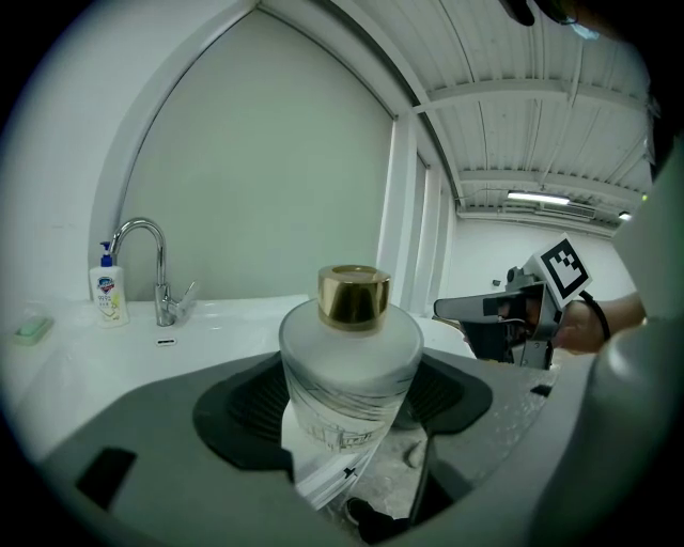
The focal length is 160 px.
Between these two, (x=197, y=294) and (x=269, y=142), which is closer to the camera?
(x=197, y=294)

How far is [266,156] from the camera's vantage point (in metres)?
0.601

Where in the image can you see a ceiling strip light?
[540,198]

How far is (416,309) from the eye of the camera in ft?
7.337

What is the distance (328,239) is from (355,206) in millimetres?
345

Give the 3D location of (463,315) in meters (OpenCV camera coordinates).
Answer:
(0.144, 0.051, 0.164)

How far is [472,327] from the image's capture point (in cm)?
17.0

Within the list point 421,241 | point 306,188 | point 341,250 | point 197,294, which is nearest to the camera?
point 197,294

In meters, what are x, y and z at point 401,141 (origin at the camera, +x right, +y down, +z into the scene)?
(0.566, -1.288, 1.267)

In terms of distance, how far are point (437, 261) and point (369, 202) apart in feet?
7.260

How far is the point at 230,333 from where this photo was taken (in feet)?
1.263

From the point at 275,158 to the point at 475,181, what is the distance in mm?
3287

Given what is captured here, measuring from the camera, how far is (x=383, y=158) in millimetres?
1260

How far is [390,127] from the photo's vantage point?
127.7cm

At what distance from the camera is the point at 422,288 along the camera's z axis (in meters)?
2.186

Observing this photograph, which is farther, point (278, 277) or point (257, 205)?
point (278, 277)

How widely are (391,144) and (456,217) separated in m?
3.181

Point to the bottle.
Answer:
[352, 369]

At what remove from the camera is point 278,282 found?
30.41 inches
